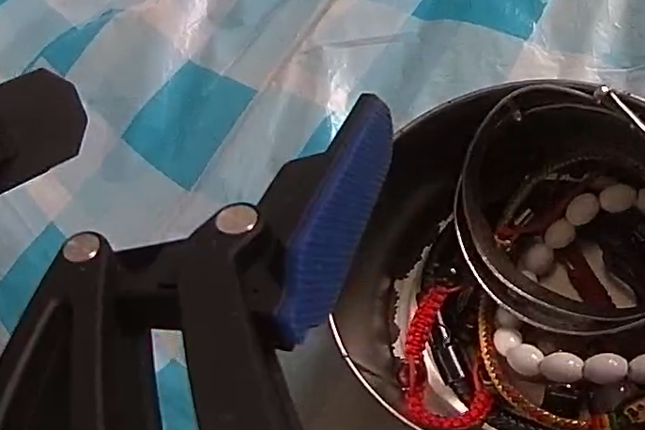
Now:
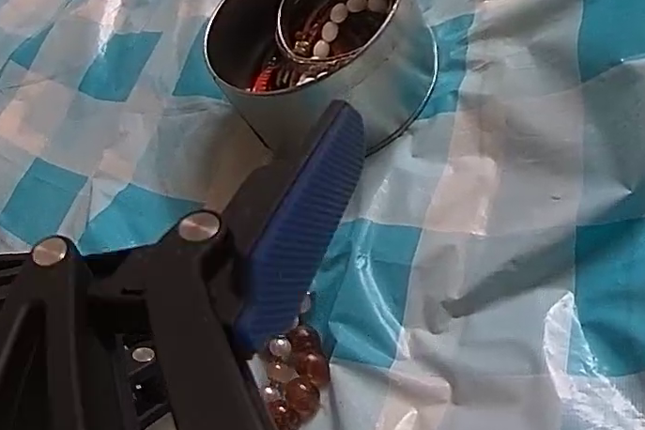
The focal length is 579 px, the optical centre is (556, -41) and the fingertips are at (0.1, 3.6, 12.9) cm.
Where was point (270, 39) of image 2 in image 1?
[442, 193]
